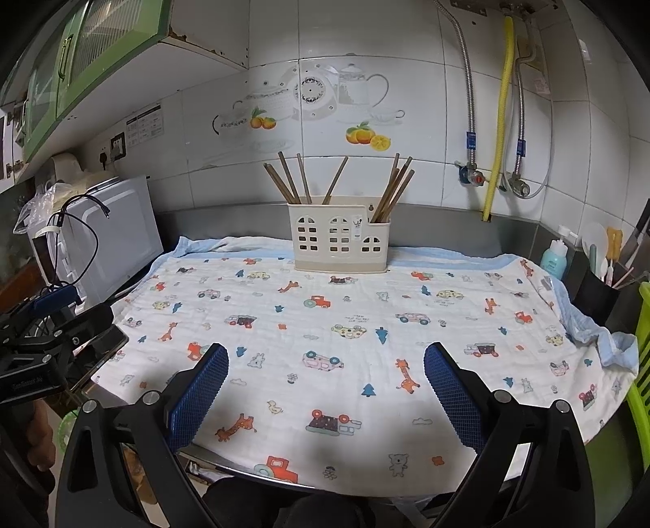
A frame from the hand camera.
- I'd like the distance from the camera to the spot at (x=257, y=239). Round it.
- Approx. 0.60 m.
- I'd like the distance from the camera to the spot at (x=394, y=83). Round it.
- Approx. 0.41 m.
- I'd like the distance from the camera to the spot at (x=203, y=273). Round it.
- Approx. 0.53 m.
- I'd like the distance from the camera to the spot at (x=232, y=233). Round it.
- Approx. 0.63 m.
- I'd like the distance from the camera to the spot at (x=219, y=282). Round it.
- Approx. 0.49 m.
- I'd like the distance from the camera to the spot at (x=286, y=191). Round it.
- Approx. 0.44 m.
